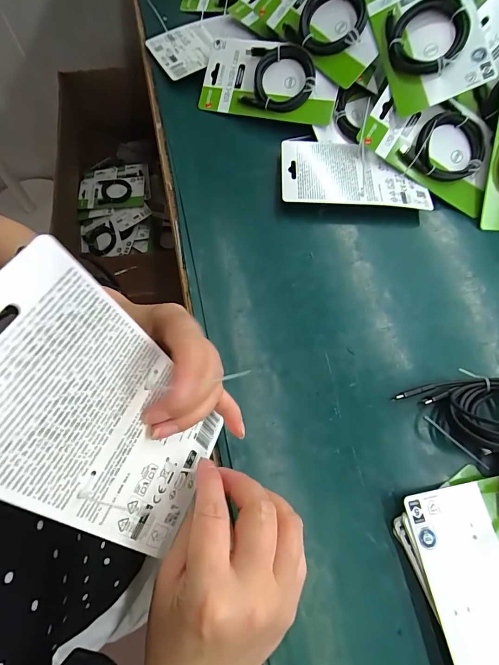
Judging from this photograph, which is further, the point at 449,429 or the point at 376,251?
the point at 376,251

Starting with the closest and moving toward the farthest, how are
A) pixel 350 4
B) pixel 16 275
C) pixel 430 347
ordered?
pixel 16 275, pixel 430 347, pixel 350 4

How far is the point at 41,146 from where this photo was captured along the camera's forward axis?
3.654 feet

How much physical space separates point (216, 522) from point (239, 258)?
0.893ft

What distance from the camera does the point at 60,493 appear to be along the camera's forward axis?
165 millimetres

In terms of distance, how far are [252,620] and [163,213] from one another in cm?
93.8

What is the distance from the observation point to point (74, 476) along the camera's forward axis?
17.1cm

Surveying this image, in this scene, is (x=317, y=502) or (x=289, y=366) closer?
(x=317, y=502)

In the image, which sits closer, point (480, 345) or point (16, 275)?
point (16, 275)

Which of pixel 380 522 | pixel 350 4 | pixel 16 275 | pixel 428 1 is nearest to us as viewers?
pixel 16 275

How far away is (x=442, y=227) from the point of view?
0.422m

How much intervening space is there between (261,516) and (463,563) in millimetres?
205

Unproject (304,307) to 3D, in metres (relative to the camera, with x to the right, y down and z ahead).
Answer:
(0.059, -0.027, 0.374)

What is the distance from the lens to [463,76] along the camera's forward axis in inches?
15.23

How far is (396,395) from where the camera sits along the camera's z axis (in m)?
0.341

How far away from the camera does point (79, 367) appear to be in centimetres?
17.2

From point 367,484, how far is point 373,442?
3.8 cm

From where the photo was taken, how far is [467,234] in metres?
0.422

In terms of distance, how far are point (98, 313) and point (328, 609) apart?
0.287m

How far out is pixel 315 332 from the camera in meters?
0.363

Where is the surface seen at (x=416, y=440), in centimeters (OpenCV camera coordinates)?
(15.8, 10.2, 32.9)

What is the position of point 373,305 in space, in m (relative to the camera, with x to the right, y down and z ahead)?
(0.135, -0.030, 0.380)

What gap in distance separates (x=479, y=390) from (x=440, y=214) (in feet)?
0.744
